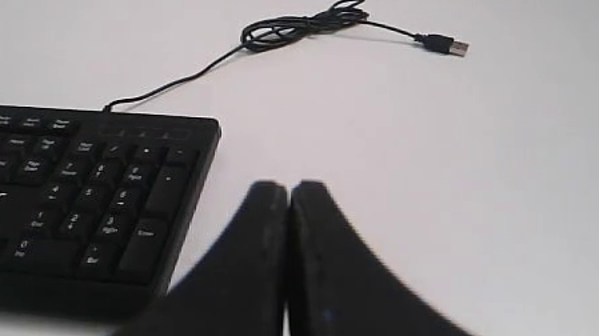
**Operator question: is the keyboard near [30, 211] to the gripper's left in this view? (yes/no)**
Yes

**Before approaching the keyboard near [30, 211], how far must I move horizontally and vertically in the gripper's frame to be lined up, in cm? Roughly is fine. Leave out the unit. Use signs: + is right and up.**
-13, -11

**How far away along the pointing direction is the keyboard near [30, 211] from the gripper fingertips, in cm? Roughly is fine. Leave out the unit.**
20

